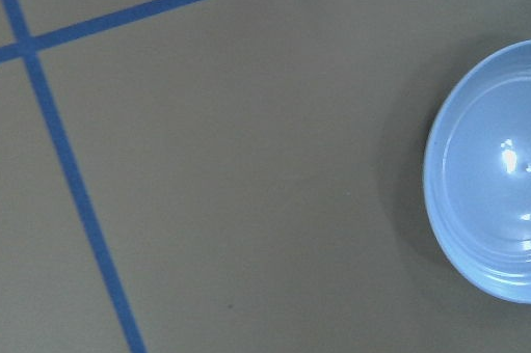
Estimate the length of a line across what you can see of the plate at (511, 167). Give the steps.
Physical size ≈ 19.1 cm
Edges: (511, 46), (511, 300)
Size in the image = 300 - 46 = 254 px
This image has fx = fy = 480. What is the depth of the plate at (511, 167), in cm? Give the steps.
Distance from the camera = focal length × physical size / size in the image = 480 × 19.1 / 254 = 36.1 cm
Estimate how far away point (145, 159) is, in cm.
33.4
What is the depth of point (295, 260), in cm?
35.6
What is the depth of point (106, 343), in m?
0.33
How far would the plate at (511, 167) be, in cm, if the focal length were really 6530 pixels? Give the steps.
Distance from the camera = focal length × physical size / size in the image = 6530 × 19.1 / 254 = 491.0 cm
